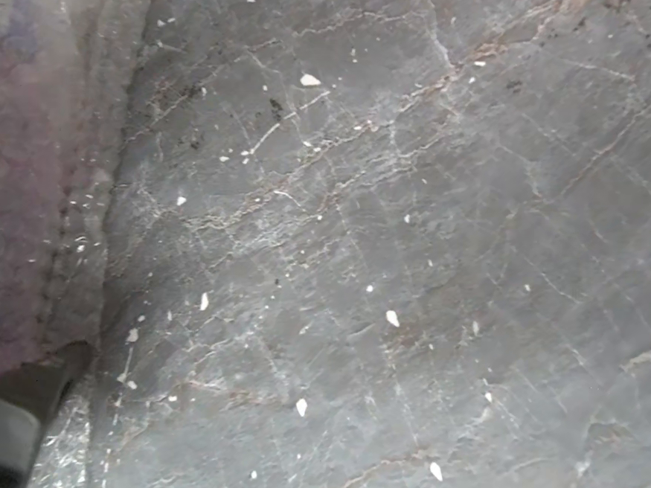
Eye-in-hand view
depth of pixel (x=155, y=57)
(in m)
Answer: 0.261
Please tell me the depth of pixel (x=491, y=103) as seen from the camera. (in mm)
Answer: 195
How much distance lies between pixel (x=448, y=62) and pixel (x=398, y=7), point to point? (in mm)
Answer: 33
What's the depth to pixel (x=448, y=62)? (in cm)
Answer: 20.4
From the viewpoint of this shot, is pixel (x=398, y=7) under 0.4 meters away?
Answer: Yes.
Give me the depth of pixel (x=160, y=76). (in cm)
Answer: 25.9
